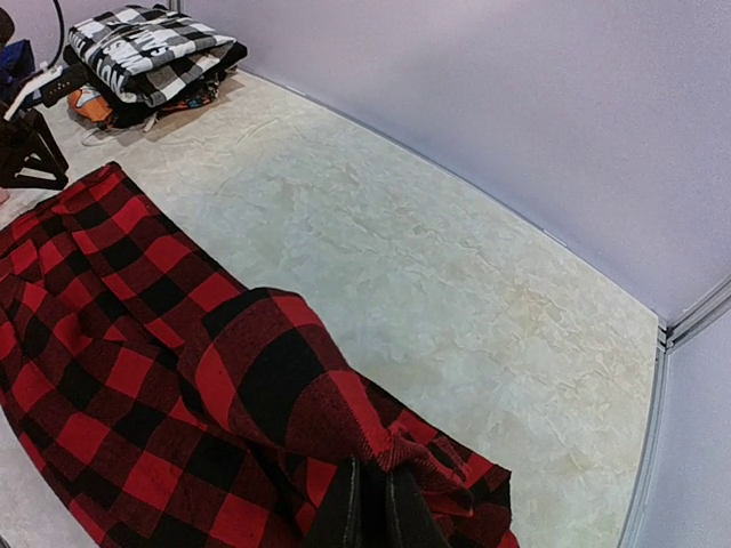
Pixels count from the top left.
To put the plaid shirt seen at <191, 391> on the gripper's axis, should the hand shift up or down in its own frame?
Down

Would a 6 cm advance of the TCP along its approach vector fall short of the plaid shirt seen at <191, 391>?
Yes

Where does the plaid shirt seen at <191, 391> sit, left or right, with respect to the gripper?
Left

